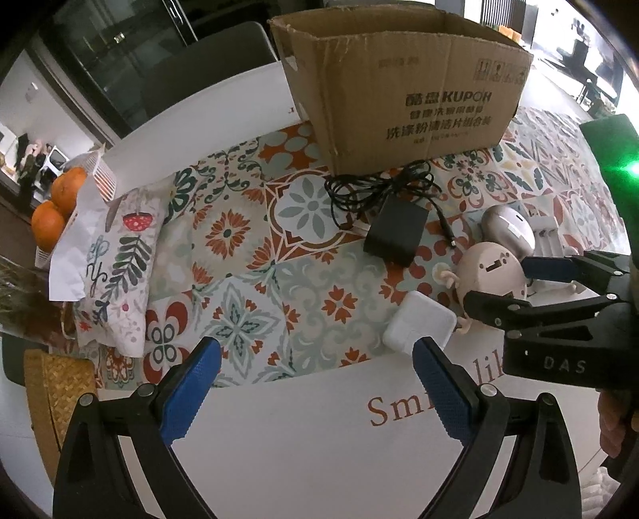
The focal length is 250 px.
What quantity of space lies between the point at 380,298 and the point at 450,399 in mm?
126

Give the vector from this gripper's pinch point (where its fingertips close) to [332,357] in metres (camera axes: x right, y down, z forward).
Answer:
(0.013, 0.033, 0.056)

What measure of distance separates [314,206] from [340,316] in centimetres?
10.9

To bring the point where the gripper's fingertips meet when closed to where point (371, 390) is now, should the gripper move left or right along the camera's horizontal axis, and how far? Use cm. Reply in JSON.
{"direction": "right", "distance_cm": 4.3}

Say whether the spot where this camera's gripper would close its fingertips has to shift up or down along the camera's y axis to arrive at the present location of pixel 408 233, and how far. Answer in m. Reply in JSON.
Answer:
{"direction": "up", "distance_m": 0.064}

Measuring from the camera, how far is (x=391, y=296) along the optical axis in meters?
0.194

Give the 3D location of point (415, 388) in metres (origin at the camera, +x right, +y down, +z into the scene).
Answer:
(0.077, 0.092, 0.166)

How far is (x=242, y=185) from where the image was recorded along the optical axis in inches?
10.33

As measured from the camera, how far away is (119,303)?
187 mm

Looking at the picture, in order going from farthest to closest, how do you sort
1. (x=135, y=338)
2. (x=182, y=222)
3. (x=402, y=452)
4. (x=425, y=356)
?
(x=182, y=222) → (x=135, y=338) → (x=402, y=452) → (x=425, y=356)

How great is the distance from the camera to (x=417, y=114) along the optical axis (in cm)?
16.3

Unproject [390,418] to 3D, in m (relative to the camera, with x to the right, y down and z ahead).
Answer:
(0.058, 0.115, 0.162)

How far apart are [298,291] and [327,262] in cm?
3.6

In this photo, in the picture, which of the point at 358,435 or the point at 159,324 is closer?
the point at 358,435

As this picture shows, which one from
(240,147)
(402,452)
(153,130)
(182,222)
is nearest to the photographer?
(402,452)

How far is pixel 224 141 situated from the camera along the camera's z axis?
30.1 centimetres

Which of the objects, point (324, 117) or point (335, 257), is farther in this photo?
point (335, 257)

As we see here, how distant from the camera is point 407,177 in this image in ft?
0.660

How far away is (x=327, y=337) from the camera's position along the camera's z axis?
0.192 meters

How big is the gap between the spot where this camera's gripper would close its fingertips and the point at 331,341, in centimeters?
6.5

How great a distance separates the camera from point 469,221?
0.663 feet

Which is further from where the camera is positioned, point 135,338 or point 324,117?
point 135,338

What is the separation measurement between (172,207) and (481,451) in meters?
0.357

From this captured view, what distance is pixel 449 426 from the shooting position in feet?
0.221

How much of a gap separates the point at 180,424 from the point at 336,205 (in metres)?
0.211

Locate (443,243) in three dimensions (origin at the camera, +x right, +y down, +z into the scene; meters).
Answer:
(0.114, -0.025, 0.201)

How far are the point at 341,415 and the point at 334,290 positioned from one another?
103 mm
